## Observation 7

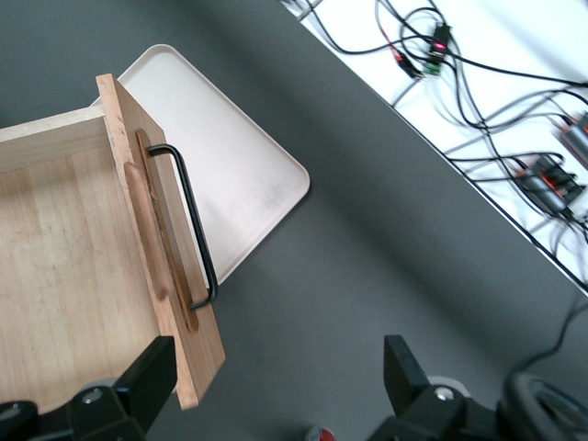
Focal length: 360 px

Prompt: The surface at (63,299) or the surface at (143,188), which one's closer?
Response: surface at (143,188)

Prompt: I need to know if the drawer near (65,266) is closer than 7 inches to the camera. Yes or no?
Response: No

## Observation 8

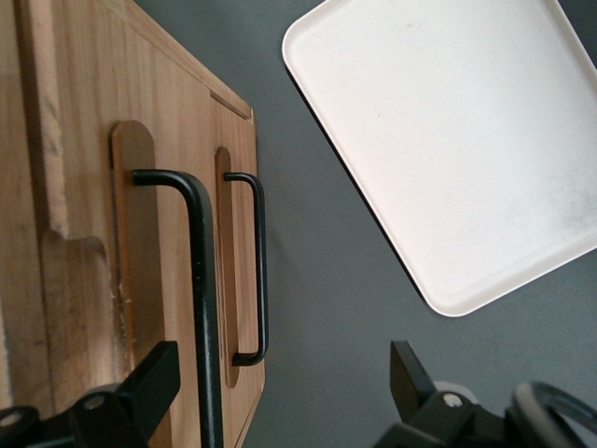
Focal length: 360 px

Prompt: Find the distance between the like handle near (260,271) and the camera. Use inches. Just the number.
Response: 11.9

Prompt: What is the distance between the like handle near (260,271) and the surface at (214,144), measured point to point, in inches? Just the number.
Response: 4.3

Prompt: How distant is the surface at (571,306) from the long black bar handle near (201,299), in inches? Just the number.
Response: 16.9

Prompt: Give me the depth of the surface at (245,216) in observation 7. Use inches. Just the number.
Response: 23.9

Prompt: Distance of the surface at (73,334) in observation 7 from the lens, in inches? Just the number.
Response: 14.6

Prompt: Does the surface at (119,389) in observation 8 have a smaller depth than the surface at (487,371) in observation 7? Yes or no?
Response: Yes

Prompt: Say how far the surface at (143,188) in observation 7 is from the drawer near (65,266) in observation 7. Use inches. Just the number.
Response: 6.2

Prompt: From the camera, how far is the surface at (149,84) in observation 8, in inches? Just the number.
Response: 7.0

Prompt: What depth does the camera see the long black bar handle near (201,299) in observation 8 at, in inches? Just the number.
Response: 6.3

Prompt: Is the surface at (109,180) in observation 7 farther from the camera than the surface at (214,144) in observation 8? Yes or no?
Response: Yes

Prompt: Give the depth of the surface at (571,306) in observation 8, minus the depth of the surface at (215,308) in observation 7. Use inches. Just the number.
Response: -7.6

